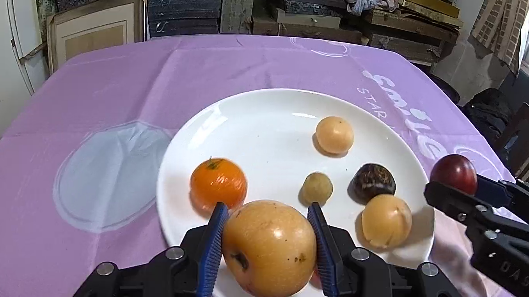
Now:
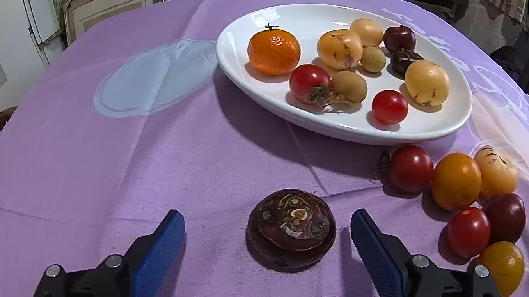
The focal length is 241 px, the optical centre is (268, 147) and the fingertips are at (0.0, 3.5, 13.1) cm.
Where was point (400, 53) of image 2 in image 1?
[364, 177]
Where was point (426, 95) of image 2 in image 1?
[380, 241]
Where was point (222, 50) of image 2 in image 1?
[163, 175]
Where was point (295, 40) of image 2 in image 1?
[242, 176]
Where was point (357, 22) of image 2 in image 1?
[326, 123]
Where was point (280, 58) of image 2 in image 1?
[224, 198]
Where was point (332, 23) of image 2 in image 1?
[299, 115]
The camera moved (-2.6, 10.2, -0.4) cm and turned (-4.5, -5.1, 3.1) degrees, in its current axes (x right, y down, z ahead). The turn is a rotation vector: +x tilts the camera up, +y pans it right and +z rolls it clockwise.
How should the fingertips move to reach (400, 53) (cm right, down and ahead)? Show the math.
Match in image 1: (364, 177)
Lens distortion: too large to triangulate
Estimated depth ≈ 20.8 cm
Right of the camera ≈ 13.6 cm
Down from the camera ≈ -9.7 cm
From the fingertips = (right, down, depth) - fingertips = (13.6, -9.7, 20.8) - (0.0, 3.5, 13.1) = (13.6, -13.2, 7.7) cm
Between the fingers? no
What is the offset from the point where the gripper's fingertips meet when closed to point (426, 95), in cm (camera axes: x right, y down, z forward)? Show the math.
Match in image 1: (380, 241)
Lens distortion: too large to triangulate
Estimated depth ≈ 17.0 cm
Right of the camera ≈ 13.5 cm
Down from the camera ≈ -4.5 cm
From the fingertips = (right, down, depth) - fingertips = (13.5, -4.5, 17.0) - (0.0, 3.5, 13.1) = (13.5, -8.0, 3.9) cm
Between the fingers? no
